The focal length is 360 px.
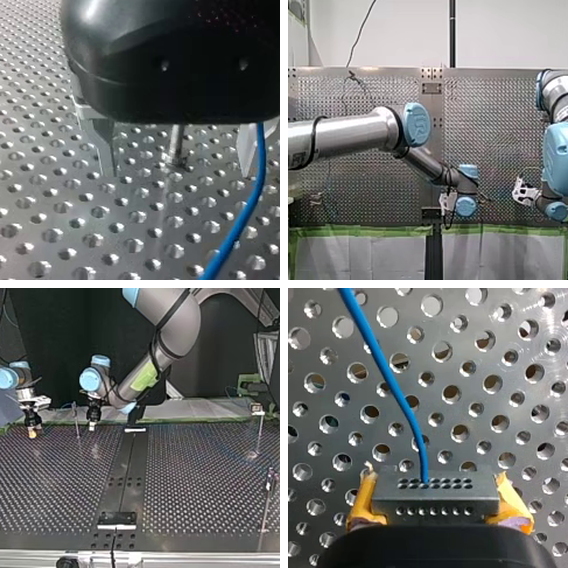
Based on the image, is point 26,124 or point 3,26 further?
point 3,26

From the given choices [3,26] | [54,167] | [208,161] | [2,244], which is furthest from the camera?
[3,26]

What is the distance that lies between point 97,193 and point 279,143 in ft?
0.50

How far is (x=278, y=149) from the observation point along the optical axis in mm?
263

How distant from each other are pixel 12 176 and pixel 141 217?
80 millimetres

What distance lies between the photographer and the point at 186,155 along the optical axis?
246 mm

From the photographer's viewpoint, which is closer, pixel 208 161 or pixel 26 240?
pixel 26 240

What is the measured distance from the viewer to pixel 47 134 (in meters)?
0.26

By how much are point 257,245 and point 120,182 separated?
85 mm

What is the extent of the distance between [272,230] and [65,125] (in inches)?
6.24

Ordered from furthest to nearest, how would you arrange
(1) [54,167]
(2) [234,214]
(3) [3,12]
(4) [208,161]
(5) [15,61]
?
(3) [3,12]
(5) [15,61]
(4) [208,161]
(1) [54,167]
(2) [234,214]

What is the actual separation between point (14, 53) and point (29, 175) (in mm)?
207

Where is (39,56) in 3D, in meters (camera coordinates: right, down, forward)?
(-0.104, -0.086, 0.375)

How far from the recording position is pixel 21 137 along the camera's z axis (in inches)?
9.71

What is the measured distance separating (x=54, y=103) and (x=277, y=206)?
7.30 inches

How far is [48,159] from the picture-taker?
9.03 inches

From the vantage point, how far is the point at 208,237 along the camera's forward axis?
0.599ft

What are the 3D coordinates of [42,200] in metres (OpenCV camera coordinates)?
(-0.053, 0.033, 0.196)

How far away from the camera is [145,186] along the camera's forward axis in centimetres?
21.3

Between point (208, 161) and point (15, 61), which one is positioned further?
point (15, 61)

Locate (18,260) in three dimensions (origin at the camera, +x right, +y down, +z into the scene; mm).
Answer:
(-55, 54, 161)

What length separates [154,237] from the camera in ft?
0.59

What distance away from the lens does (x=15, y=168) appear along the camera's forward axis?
0.712 feet
